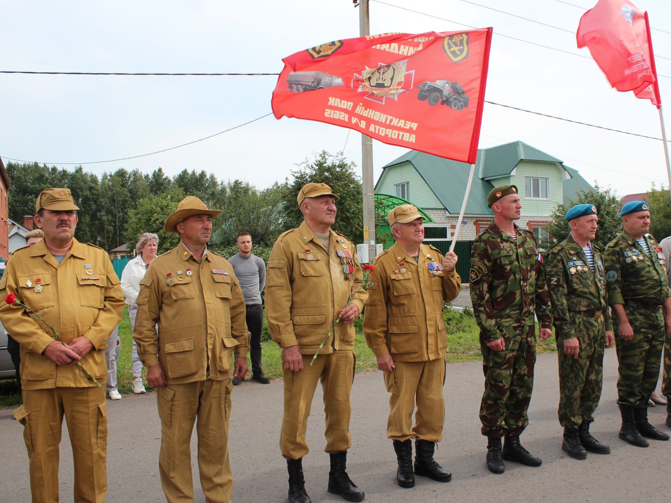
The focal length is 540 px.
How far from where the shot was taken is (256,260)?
8226 millimetres

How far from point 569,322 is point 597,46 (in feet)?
10.5

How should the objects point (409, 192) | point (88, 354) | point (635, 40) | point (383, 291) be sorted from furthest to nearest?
1. point (409, 192)
2. point (635, 40)
3. point (383, 291)
4. point (88, 354)

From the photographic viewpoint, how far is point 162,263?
381 cm

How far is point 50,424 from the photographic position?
3.47 m

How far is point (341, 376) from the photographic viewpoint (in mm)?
3972

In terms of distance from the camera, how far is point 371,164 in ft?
37.6

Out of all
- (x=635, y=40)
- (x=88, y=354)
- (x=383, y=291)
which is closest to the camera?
(x=88, y=354)

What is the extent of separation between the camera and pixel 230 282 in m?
4.02

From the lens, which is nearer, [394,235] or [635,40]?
[394,235]

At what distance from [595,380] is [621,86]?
3.23 meters

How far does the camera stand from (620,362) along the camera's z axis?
510 centimetres

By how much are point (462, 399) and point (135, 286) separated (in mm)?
4339

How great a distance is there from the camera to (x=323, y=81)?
4629 mm

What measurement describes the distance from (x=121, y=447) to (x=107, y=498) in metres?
1.10

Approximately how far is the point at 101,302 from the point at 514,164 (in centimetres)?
3061

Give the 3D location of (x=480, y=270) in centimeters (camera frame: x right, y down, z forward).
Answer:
(121, 16, 448)

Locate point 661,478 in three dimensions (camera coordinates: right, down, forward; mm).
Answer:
(2490, 1739, 4028)

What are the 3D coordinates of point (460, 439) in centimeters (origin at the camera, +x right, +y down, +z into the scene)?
(117, 176, 502)

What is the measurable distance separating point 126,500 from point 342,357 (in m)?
1.84

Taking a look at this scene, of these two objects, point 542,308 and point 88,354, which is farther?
point 542,308

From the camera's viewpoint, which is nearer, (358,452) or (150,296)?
(150,296)

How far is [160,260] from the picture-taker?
3824 mm
